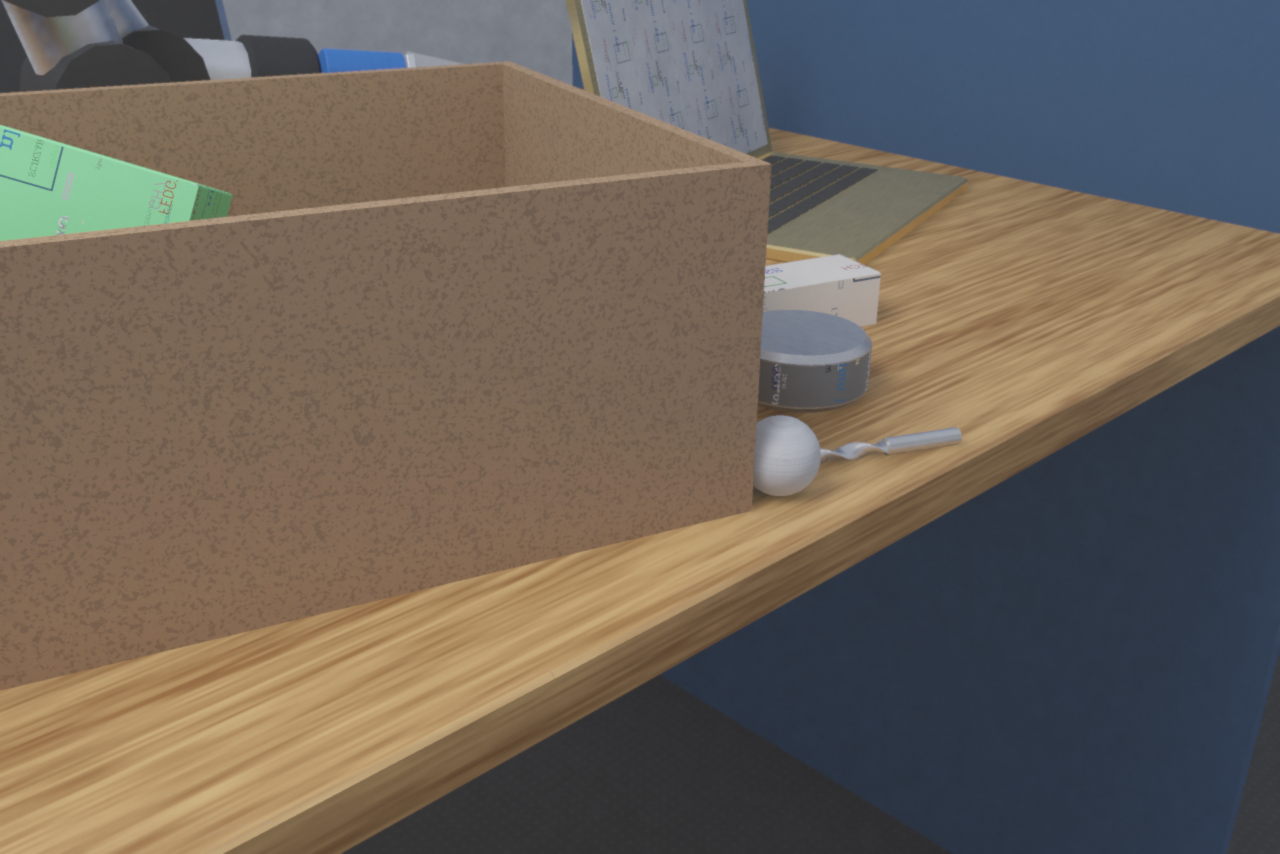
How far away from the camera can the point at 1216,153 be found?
1.12m

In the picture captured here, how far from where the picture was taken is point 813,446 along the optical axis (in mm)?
634

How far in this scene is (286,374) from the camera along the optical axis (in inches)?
19.66

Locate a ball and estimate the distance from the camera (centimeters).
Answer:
[784, 456], 62.6 centimeters

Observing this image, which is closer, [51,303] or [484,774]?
[51,303]

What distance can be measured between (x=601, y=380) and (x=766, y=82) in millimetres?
974

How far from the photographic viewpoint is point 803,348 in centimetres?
74.0

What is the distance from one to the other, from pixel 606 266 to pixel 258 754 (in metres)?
0.23

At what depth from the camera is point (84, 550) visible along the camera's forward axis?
489mm

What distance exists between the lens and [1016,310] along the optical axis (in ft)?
2.99

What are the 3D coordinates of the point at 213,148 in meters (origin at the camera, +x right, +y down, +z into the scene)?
(-0.241, -0.157, 0.737)

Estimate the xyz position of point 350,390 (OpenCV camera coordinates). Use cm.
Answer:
(-11.4, -1.4, 51.4)

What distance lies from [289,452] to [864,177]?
816mm

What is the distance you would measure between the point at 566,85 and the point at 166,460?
1.133 feet

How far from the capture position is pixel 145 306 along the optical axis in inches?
18.33

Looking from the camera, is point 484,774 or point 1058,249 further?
point 484,774

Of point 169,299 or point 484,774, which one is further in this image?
point 484,774

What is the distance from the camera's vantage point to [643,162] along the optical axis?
0.65m
